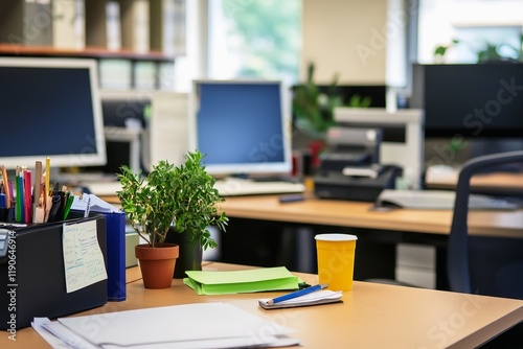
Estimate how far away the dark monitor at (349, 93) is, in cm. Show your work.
Edge pixels: (319, 89), (386, 89)
Actual size ≈ 38.7 cm
Apparent size = 386 - 319 = 67 px
Focal length ≈ 860 px
Distance from the camera = focal length · actual size / apparent size = 860 · 38.7 / 67 = 496.7 cm
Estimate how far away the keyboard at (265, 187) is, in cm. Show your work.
Edge pixels: (215, 187), (302, 183)
Actual size ≈ 36.0 cm
Apparent size = √((302 - 215)² + (187 - 183)²) = 87 px
Distance from the camera = focal length · actual size / apparent size = 860 · 36.0 / 87 = 355.9 cm
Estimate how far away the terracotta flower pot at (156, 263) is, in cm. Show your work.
Edge pixels: (164, 243), (164, 288)
Actual size ≈ 9.1 cm
Apparent size = 288 - 243 = 45 px
Distance from the camera = focal length · actual size / apparent size = 860 · 9.1 / 45 = 173.9 cm
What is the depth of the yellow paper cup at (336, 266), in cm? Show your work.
Edge pixels: (336, 233), (336, 290)
Actual size ≈ 11.6 cm
Apparent size = 290 - 233 = 57 px
Distance from the camera = focal length · actual size / apparent size = 860 · 11.6 / 57 = 175.0 cm
